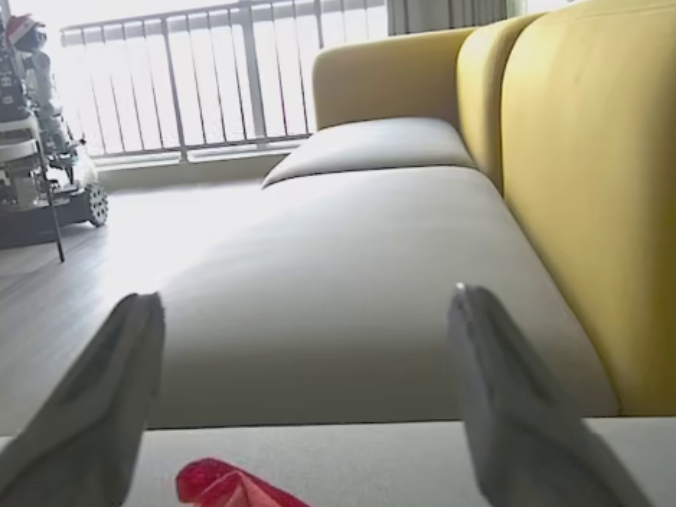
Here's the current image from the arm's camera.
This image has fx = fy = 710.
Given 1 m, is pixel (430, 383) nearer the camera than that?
Yes
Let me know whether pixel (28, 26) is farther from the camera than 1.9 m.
Yes
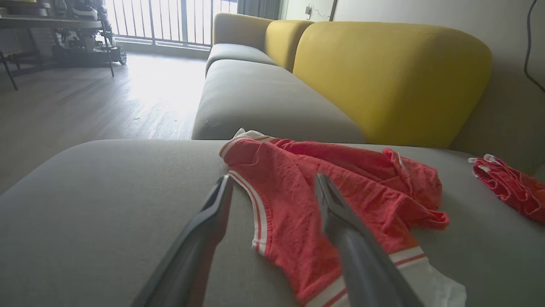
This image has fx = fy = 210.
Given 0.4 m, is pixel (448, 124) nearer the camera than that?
No
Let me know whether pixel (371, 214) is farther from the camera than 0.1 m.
Yes
